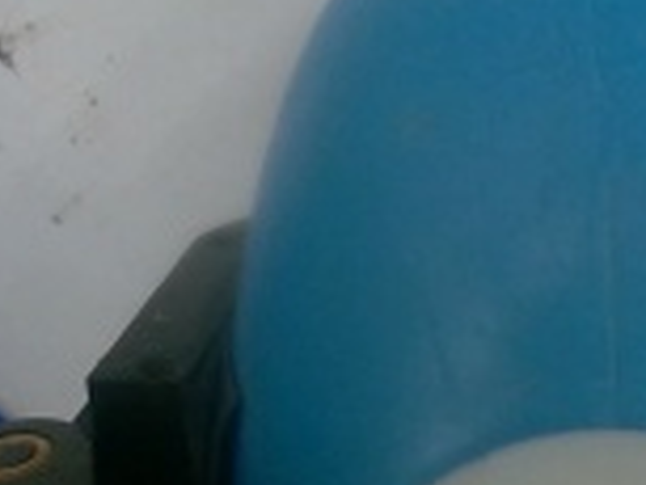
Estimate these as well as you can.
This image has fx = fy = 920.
Pixel 610,309 is it farther from camera than pixel 238,18? Answer in JSON.
Answer: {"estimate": false}
is pixel 618,10 further away than 100 millimetres from cam
Answer in JSON.
Answer: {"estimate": false}
From the camera, how far is pixel 614,293, in mm? Answer in JSON.
Answer: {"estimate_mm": 70}
quick q: pixel 285,343 under 200 millimetres from the cam? Answer in JSON.
Answer: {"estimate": true}
Measure how far pixel 542,280 and pixel 610,309 are from each other. (Unit: mm) Answer in JSON.
Answer: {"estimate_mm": 6}
Could you estimate how far pixel 542,280 is from the camera, in mm? Answer in JSON.
Answer: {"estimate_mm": 72}
Pixel 390,339 is how far from the camera, in mm? Answer in JSON.
Answer: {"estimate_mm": 74}
Using depth, how far is pixel 618,10 from pixel 390,339, in mm? Answer in JSON.
Answer: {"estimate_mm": 37}
